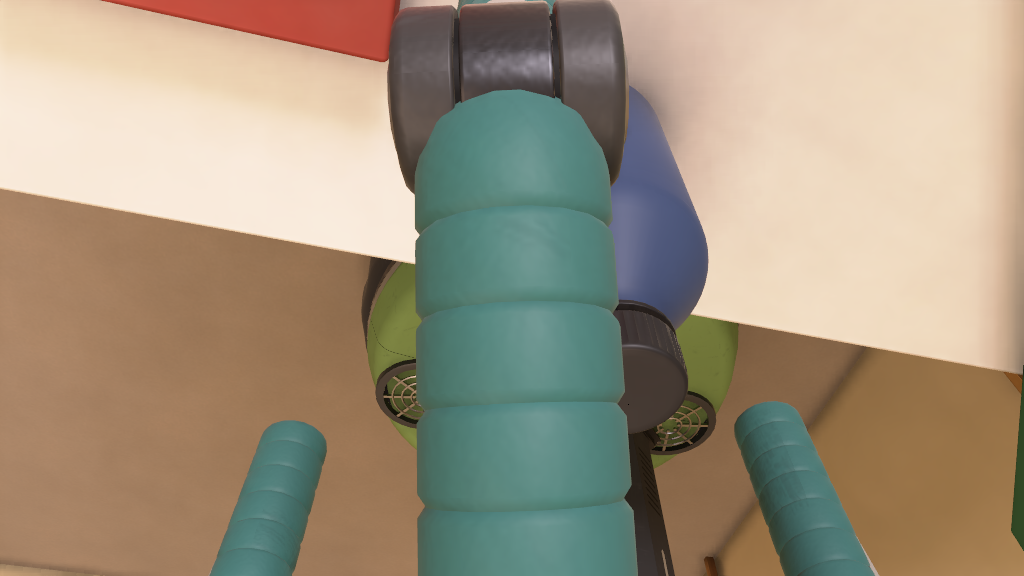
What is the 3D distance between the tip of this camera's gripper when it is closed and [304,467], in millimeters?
52

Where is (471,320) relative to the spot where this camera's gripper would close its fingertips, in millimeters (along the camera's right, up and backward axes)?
(-5, 5, 91)

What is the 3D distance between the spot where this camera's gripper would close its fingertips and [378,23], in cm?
11.7

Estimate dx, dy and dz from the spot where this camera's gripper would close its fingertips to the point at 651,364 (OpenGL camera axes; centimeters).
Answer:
(2.7, -0.9, -1.4)

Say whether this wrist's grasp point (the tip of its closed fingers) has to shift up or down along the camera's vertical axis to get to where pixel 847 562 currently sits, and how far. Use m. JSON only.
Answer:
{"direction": "down", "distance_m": 0.038}

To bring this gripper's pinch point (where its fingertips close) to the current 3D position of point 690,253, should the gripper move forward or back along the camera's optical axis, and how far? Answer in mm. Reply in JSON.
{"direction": "forward", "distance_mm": 40}

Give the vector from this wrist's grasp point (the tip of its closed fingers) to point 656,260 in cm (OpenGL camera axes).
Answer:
(3.2, 1.3, -3.3)

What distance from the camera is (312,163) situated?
251 millimetres

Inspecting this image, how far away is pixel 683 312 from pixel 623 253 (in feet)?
0.086

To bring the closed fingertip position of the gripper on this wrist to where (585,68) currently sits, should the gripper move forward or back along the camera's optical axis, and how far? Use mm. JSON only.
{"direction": "back", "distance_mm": 86}

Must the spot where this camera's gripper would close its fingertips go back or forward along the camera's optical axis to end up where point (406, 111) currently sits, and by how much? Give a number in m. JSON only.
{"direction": "back", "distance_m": 0.086}

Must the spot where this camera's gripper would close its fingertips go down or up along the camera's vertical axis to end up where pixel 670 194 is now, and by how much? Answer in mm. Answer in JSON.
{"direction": "up", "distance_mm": 30}

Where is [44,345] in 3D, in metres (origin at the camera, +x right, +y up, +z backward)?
(-0.844, -0.104, -1.267)

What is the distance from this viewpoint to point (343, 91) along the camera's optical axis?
235 mm

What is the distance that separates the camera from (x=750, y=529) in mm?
1553

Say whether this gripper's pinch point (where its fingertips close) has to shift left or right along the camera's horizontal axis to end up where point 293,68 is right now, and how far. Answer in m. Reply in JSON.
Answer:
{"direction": "left", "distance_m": 0.074}

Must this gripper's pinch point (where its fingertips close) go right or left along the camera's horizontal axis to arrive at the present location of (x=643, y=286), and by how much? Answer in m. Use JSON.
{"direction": "right", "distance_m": 0.028}

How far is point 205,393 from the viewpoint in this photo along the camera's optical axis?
1.342 metres

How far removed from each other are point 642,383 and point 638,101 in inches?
4.21

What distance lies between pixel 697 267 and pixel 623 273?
25 millimetres
